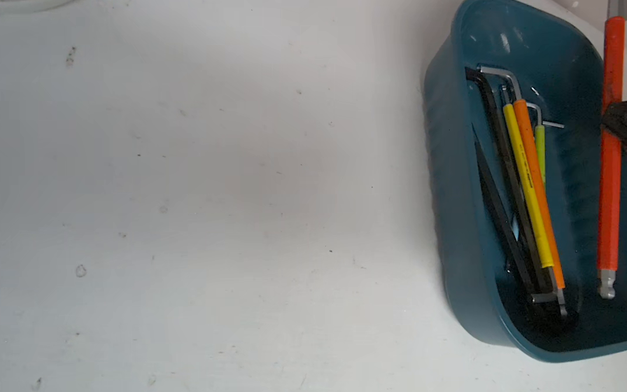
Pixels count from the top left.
Q1. How far is point <581, 93> from where the picture was taken in centimetres?
A1. 31.2cm.

Q2. Along the viewing direction, how far away is point <241, 332> in centimetres?
A2. 22.9cm.

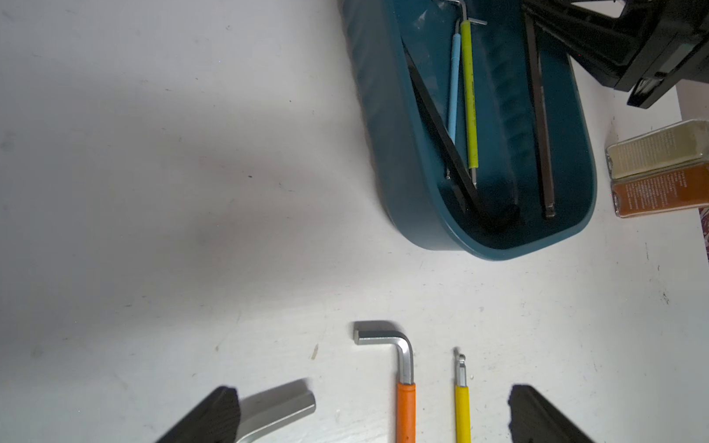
Q3. How far is point <337, 235> from where the picture was taken in centimetres?
A3. 18.9cm.

Q4. Along the viewing direction, how far away is point <173, 43> in centimetres?
A4. 17.0cm.

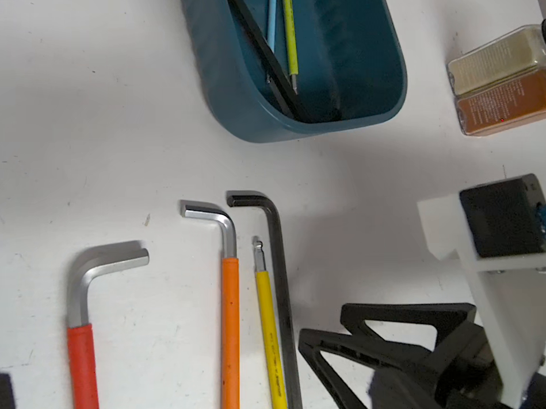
Q5. How far is point <156, 270> from where the picture was taken in centimetres?
A5. 24.7cm.

Q6. Along the viewing direction, how far away is point <264, 10> in centimetres?
A6. 34.1cm.

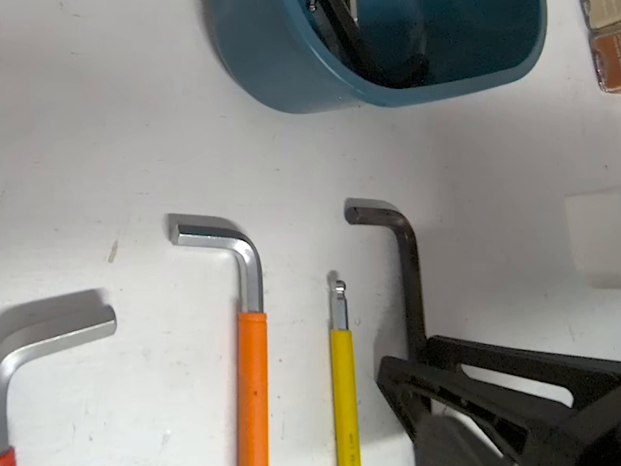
Q7. How far is point <188, 15> from where the picture was taken in centimetres?
A7. 22.4cm.

Q8. Along the viewing direction, how far away is point <302, 3> in centimetres?
A8. 26.7cm.

